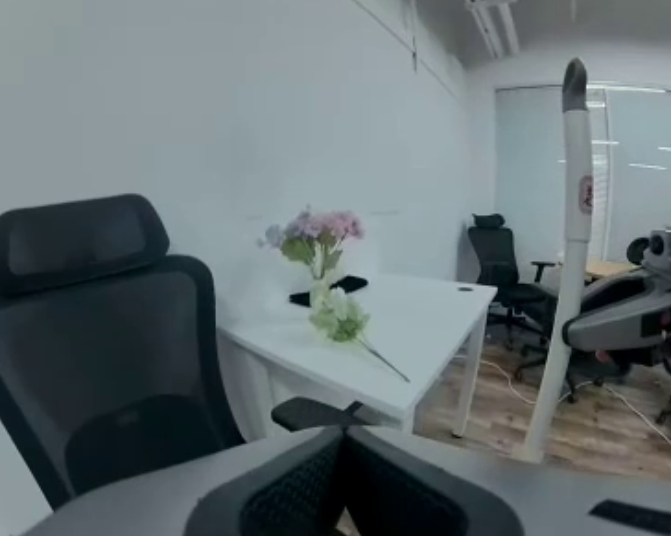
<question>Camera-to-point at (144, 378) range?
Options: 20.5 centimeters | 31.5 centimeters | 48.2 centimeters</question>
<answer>48.2 centimeters</answer>
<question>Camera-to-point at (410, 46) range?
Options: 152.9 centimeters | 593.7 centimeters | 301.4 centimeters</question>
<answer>152.9 centimeters</answer>
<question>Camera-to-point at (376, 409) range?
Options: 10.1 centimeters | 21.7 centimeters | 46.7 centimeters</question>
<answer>46.7 centimeters</answer>
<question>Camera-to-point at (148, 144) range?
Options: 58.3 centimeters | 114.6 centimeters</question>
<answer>58.3 centimeters</answer>
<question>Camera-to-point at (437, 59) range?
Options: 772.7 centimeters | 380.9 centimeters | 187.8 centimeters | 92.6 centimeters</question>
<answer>187.8 centimeters</answer>
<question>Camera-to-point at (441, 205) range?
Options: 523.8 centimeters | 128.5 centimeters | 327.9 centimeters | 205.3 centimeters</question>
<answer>205.3 centimeters</answer>
